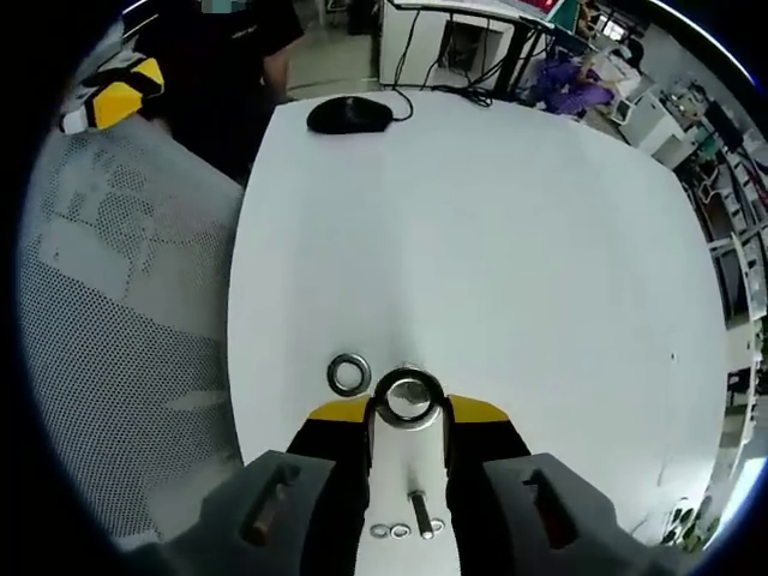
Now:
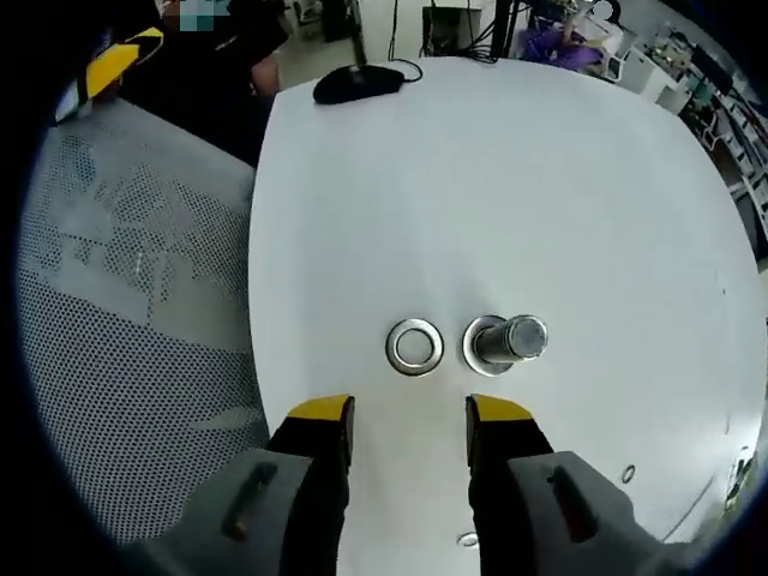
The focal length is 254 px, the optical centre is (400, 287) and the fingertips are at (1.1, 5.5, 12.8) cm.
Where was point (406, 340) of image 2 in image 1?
[344, 369]
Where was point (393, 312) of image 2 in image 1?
[336, 345]
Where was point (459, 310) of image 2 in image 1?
[388, 353]
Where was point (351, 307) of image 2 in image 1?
[305, 335]
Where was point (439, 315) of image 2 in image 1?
[371, 354]
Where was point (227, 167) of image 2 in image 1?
[217, 182]
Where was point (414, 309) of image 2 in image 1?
[353, 345]
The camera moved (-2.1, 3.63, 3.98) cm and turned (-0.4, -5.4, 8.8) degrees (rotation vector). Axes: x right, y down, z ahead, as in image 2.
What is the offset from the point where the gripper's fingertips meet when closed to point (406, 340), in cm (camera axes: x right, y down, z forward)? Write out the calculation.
In image 1: (344, 369)
Lens distortion: too large to triangulate
Depth ~ 16.0 cm
Right of the camera = (x - centre x) * depth / focal length = (406 - 400) * 16.0 / 254 = 0.4 cm
Down from the camera = (y - centre y) * depth / focal length = (340 - 287) * 16.0 / 254 = 3.3 cm
Offset = (right, down, depth) - fingertips = (0.4, 3.3, 16.0) - (1.1, 5.5, 12.8) = (-0.7, -2.2, 3.2) cm
Between the fingers? no
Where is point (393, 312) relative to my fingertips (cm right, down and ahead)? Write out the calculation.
In image 1: (336, 345)
Lens distortion: too large to triangulate
Depth ~ 16.6 cm
Right of the camera = (x - centre x) * depth / focal length = (393 - 400) * 16.6 / 254 = -0.5 cm
Down from the camera = (y - centre y) * depth / focal length = (312 - 287) * 16.6 / 254 = 1.6 cm
Offset = (right, down, depth) - fingertips = (-0.5, 1.6, 16.6) - (1.1, 5.5, 12.8) = (-1.6, -3.9, 3.8) cm
Between the fingers? no
